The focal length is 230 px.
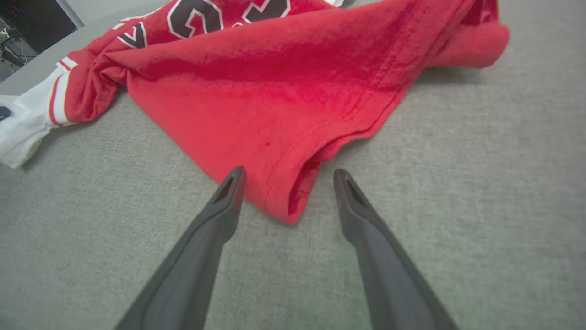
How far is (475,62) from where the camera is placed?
0.115 m

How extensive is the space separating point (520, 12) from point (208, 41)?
0.784 ft

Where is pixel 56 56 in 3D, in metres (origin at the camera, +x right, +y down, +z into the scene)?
(-0.342, -0.152, 0.308)

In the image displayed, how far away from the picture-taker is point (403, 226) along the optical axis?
96 mm

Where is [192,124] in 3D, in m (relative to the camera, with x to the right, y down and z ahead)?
(-0.065, -0.024, 0.147)

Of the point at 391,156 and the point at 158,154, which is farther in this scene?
the point at 158,154

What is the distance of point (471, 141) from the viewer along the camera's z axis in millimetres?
109

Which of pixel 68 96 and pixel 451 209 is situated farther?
pixel 68 96

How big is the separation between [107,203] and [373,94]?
0.173 m

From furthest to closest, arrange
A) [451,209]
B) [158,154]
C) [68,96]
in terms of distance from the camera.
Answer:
[68,96] → [158,154] → [451,209]

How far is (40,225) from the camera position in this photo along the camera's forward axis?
13.7 cm

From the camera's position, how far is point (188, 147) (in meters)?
0.139

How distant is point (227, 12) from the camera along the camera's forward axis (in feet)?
0.607

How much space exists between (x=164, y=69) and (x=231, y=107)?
6.6 cm

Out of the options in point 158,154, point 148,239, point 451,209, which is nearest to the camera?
point 451,209

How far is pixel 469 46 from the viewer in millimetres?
111

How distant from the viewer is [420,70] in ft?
0.395

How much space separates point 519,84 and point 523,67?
0.058 feet

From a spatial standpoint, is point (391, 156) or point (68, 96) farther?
point (68, 96)

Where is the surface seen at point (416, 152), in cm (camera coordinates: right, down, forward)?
(6.2, -0.4, 11.1)

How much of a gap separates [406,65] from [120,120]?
203mm

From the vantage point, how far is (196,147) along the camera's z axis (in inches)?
5.44

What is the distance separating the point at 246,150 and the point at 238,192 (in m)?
0.039
